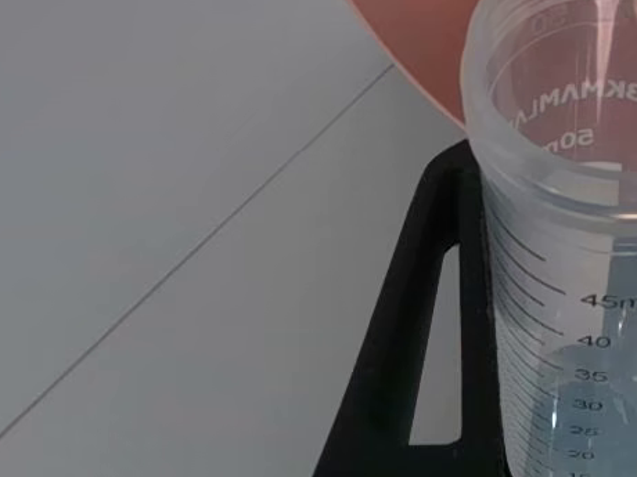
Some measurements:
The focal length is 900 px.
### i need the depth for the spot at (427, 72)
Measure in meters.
Its depth is about 0.278 meters.

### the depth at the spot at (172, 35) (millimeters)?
Looks like 338 millimeters.

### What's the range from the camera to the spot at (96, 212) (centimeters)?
36.0 centimeters, roughly.

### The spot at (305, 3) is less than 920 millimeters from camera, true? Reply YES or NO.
YES

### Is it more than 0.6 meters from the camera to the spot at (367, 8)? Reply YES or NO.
NO

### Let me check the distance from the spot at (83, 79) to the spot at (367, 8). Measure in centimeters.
roughly 10.5 centimeters

